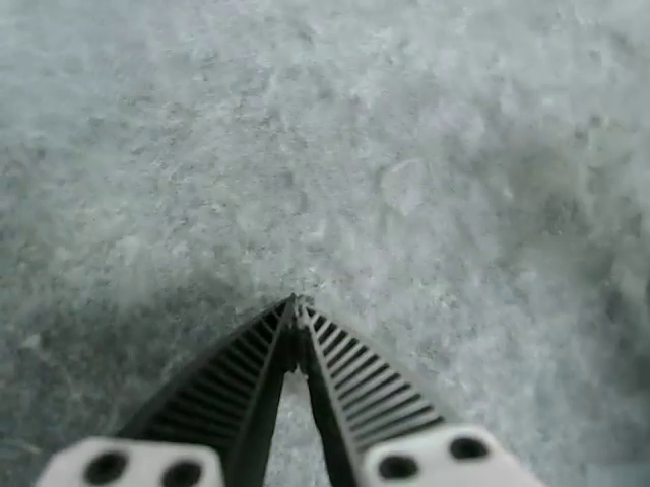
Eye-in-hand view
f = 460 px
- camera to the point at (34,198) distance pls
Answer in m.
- 0.174 meters
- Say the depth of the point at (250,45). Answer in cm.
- 20.6 centimeters
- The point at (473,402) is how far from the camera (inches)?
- 6.0 inches
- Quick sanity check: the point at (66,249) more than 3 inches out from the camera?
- Yes
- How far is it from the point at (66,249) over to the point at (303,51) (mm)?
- 128 millimeters
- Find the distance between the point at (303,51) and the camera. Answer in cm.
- 20.6 centimeters
